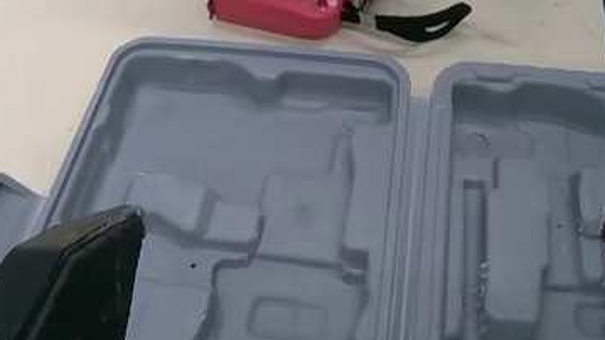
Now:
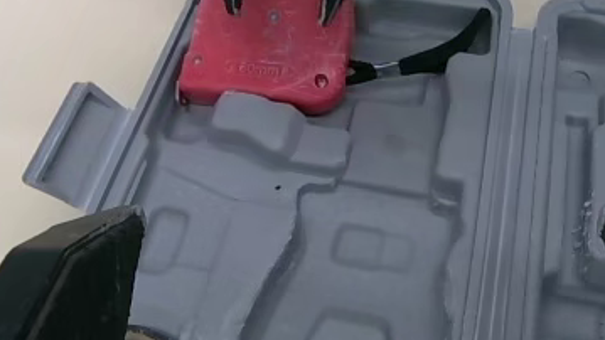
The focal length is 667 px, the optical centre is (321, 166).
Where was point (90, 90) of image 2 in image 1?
[1, 180]
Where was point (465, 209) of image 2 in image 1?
[371, 278]
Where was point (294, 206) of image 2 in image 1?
[209, 283]
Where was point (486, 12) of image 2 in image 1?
[386, 84]
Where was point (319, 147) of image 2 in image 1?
[231, 223]
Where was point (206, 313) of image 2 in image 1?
out of view
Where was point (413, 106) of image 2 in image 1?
[321, 178]
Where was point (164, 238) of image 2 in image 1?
hidden
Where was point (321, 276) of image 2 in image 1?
out of view
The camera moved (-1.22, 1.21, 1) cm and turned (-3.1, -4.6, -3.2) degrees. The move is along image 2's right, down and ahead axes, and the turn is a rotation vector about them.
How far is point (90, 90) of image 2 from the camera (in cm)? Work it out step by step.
In image 1: (1, 180)
Lens distortion: small
Without the rotation = (1, 180) rotated by (3.1, 4.6, 3.2) degrees = (65, 128)
Parallax in y = 128 − 90 = 38 px
Pixels from centre = 128 − 166 = -38 px
Depth = (focal length × move down − pixels from centre × move ahead) / parallax = (667 × 1.21 − (-38) × 1) / 38 = (807.07 − (-38)) / 38 = 845.07 / 38 = 22.2 cm
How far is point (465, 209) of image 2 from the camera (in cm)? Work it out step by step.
In image 1: (371, 278)
Lens distortion: small
Without the rotation = (371, 278) rotated by (3.1, 4.6, 3.2) degrees = (419, 246)
Parallax in x = 419 − 465 = -46 px
Pixels from centre = 419 − 321 = 98 px
Depth = (focal length × move right − pixels from centre × move ahead) / parallax = (667 × (-1.22) − 98 × 1) / (-46) = (-813.74 − 98) / (-46) = -911.74 / (-46) = 19.8 cm
